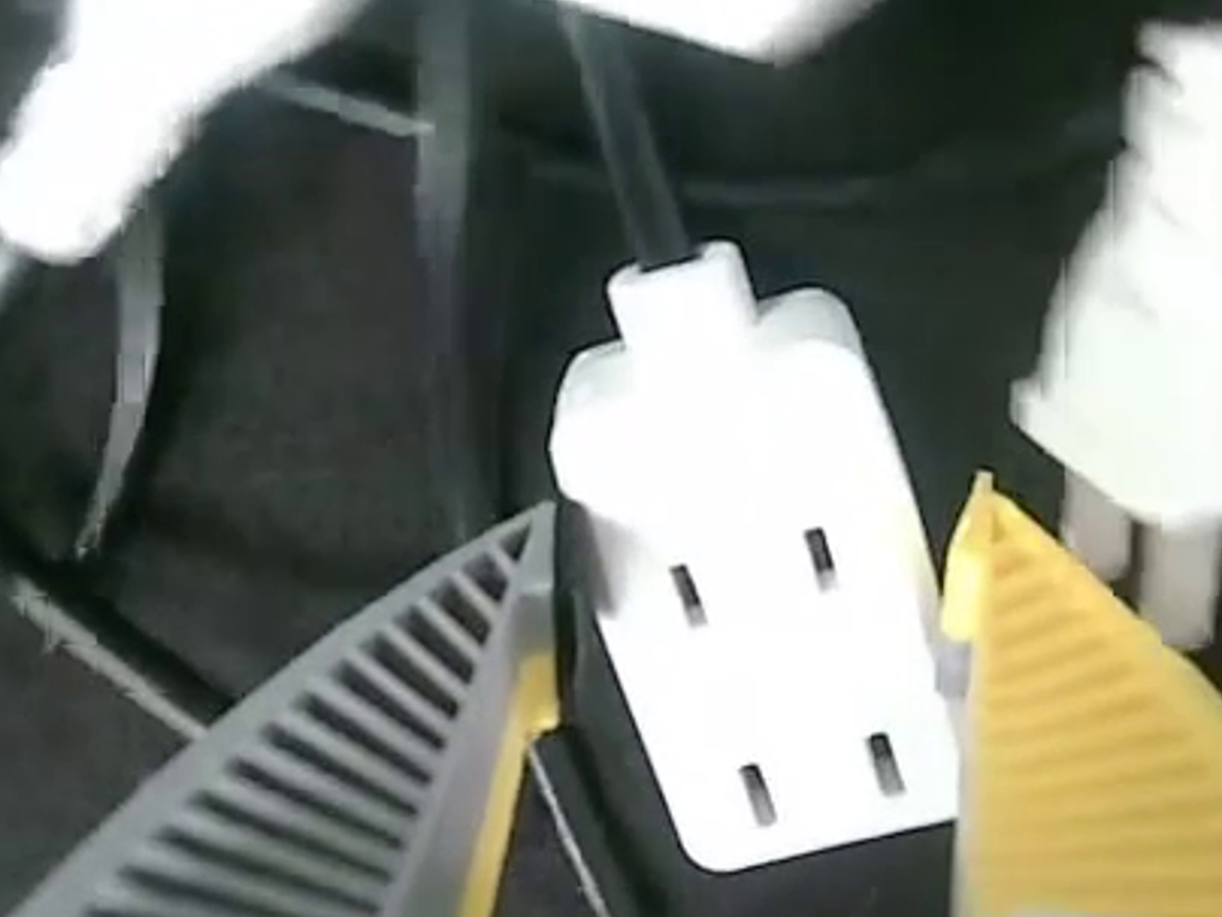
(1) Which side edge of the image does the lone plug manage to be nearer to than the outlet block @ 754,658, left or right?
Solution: right
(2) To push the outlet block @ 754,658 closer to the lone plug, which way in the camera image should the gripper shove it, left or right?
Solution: right
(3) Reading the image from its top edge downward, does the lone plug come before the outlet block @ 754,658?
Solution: yes
